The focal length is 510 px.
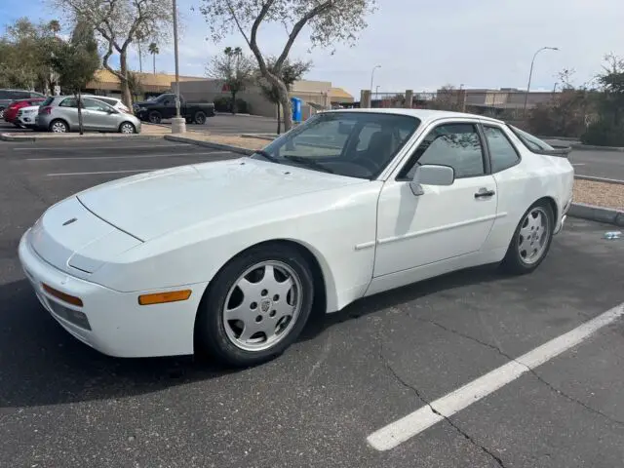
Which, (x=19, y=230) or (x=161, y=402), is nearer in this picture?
(x=161, y=402)

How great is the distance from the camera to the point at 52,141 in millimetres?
16297

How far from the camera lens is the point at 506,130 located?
4.58 metres

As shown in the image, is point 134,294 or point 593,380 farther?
point 593,380

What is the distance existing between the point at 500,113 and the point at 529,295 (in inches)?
1534

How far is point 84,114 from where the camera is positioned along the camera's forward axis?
61.0ft

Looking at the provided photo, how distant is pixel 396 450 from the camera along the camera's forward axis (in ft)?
7.64

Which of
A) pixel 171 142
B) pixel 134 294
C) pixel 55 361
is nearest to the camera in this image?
pixel 134 294

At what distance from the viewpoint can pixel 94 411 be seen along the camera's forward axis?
2510mm

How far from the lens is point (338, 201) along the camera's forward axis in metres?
3.13

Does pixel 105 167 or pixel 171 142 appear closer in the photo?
pixel 105 167

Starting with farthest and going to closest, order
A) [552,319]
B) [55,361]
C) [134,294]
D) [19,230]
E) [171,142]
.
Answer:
[171,142] → [19,230] → [552,319] → [55,361] → [134,294]

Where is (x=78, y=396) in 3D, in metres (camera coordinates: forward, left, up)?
(2.62, 1.19, -0.83)

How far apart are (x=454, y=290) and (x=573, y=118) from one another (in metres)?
27.8

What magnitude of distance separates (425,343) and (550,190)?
2181 mm

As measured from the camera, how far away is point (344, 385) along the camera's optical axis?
2.83 meters

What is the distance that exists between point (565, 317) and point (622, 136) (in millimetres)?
21549

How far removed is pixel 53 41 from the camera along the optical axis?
61.8 feet

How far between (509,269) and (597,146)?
66.9ft

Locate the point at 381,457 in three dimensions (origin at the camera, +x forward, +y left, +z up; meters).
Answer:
(2.28, -0.31, -0.99)

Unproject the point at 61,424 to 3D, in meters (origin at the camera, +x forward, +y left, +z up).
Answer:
(2.41, 1.17, -0.89)

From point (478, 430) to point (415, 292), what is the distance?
177cm

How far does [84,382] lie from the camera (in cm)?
273
